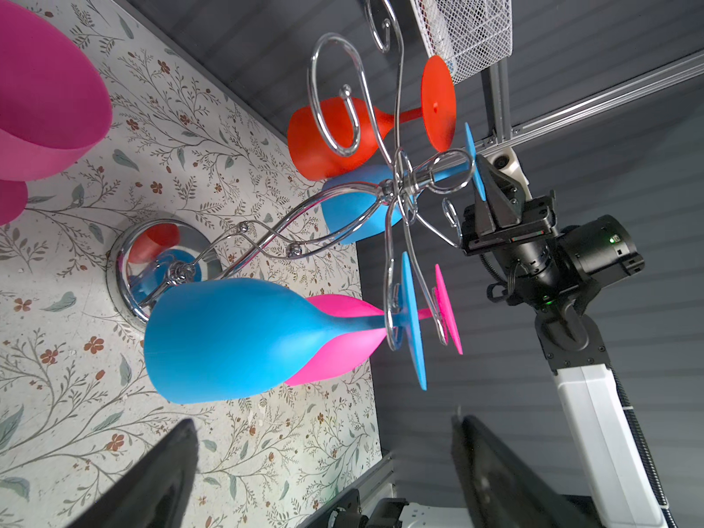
1. What is the distance between the camera and the spot at pixel (x=459, y=467), in meters? Round it.
Around 0.10 meters.
2. how far apart the spot at pixel (x=243, y=69) and the spot at pixel (x=459, y=467)
Report lengths in meters. Round it.
Around 0.66 meters.
3. Along the viewing direction, how far away is the spot at pixel (x=243, y=69), in meters? Round it.
Around 0.55 meters.
4. How far away from the viewer does the spot at pixel (x=71, y=504) sit, in meters? Round it.
Around 0.24 meters.
